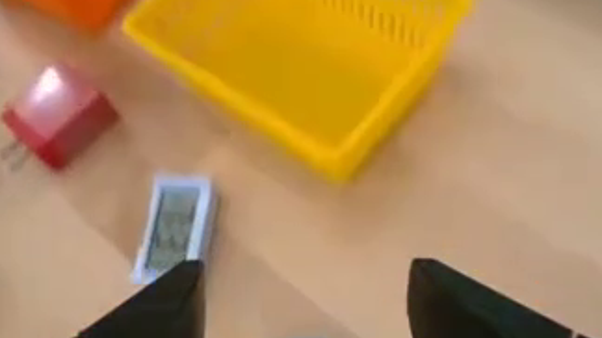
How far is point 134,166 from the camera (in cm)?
35.1

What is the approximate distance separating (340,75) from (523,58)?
0.322 ft

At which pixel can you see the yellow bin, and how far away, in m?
(303, 28), 0.373 m

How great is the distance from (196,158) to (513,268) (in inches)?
6.98

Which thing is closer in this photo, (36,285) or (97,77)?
(36,285)

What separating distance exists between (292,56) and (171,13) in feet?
0.246

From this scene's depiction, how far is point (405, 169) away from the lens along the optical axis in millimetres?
317

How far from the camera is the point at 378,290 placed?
290 mm

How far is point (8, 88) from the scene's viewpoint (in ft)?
1.316

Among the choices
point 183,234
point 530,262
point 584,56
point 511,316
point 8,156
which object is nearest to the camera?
point 511,316

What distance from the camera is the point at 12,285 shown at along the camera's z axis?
1.072 ft

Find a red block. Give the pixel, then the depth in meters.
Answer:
[54,114], 0.346 meters

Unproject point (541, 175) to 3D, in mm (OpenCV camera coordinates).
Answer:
(117, 3, 303)

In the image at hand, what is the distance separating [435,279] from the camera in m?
0.096

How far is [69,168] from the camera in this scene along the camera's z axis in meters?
0.358

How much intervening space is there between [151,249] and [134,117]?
0.322ft

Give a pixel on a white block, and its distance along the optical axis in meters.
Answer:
(168, 225), 0.312 meters

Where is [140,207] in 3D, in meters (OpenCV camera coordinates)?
(-0.092, 0.022, 0.336)

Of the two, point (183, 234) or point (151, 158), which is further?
point (151, 158)

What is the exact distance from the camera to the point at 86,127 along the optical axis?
0.355m
